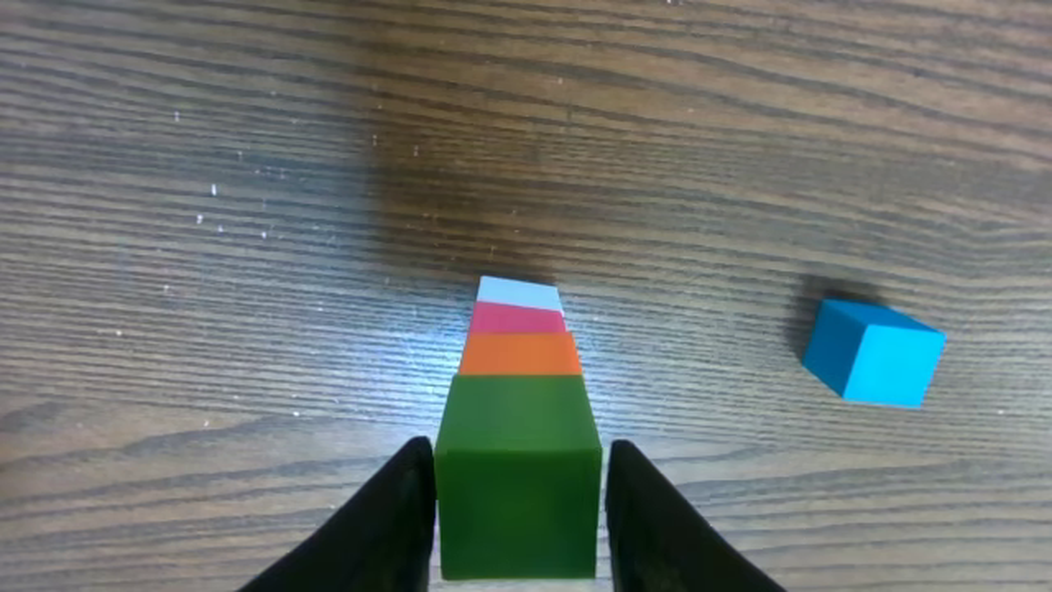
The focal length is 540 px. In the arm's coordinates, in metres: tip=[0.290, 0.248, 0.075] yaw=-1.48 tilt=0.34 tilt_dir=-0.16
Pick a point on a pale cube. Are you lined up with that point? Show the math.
Pale cube: pixel (518, 295)
Going straight down, the gripper lands at: (528, 461)
Gap right in the image ≈ -0.002 m
Gap up in the image ≈ 0.011 m
Image right, in the arm's axes = (cos(yaw), sin(yaw)) = (cos(-1.48), sin(-1.48)) = (0.091, -0.996)
Image up, in the arm's axes = (-sin(yaw), cos(yaw)) = (0.996, 0.091)
Move = gap right × image right + gap up × image up = -0.002 × (0.091, -0.996) + 0.011 × (0.996, 0.091) = (0.011, 0.003) m
Target = tip + move = (0.290, 0.248) + (0.011, 0.003) = (0.301, 0.251) m
Distance to move = √(0.011² + 0.003²) = 0.011 m
Lined up (within 0.02 m)? 0.011 < 0.02, so yes
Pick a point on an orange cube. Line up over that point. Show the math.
Orange cube: pixel (518, 356)
Going straight down, the gripper lands at: (528, 461)
Gap right in the image ≈ -0.002 m
Gap up in the image ≈ 0.012 m
Image right, in the arm's axes = (cos(yaw), sin(yaw)) = (cos(-1.48), sin(-1.48)) = (0.091, -0.996)
Image up, in the arm's axes = (-sin(yaw), cos(yaw)) = (0.996, 0.091)
Move = gap right × image right + gap up × image up = -0.002 × (0.091, -0.996) + 0.012 × (0.996, 0.091) = (0.012, 0.003) m
Target = tip + move = (0.290, 0.248) + (0.012, 0.003) = (0.302, 0.251) m
Distance to move = √(0.012² + 0.003²) = 0.012 m
Already lined up (within 0.02 m)? 0.012 < 0.02, so yes
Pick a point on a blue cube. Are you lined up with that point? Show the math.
Blue cube: pixel (873, 349)
Going straight down, the gripper lands at: (528, 461)
Gap right in the image ≈ 0.107 m
Gap up in the image ≈ -0.006 m, ignoring height (the point only appears above the landing spot because of the viewpoint)
Image right, in the arm's axes = (cos(yaw), sin(yaw)) = (cos(-1.48), sin(-1.48)) = (0.091, -0.996)
Image up, in the arm's axes = (-sin(yaw), cos(yaw)) = (0.996, 0.091)
Move = gap right × image right + gap up × image up = 0.107 × (0.091, -0.996) + (-0.006) × (0.996, 0.091) = (0.004, -0.107) m
Target = tip + move = (0.290, 0.248) + (0.004, -0.107) = (0.294, 0.141) m
Distance to move = √(0.004² + (-0.107)²) = 0.107 m
Lined up (within 0.02 m)? 0.107 ≥ 0.02, so no
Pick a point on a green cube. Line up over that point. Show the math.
Green cube: pixel (513, 469)
Going straight down, the gripper lands at: (528, 461)
Gap right in the image ≈ -0.003 m
Gap up in the image ≈ 0.005 m
Image right, in the arm's axes = (cos(yaw), sin(yaw)) = (cos(-1.48), sin(-1.48)) = (0.091, -0.996)
Image up, in the arm's axes = (-sin(yaw), cos(yaw)) = (0.996, 0.091)
Move = gap right × image right + gap up × image up = -0.003 × (0.091, -0.996) + 0.005 × (0.996, 0.091) = (0.005, 0.003) m
Target = tip + move = (0.290, 0.248) + (0.005, 0.003) = (0.295, 0.251) m
Distance to move = √(0.005² + 0.003²) = 0.006 m
Already lined up (within 0.02 m)? 0.006 < 0.02, so yes
